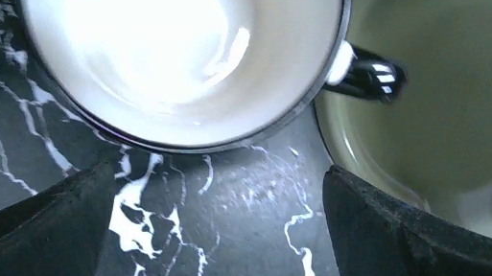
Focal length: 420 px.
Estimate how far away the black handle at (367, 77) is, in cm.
13.4
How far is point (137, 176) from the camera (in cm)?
21.1
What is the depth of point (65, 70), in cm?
10.8
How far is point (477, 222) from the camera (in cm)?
23.7
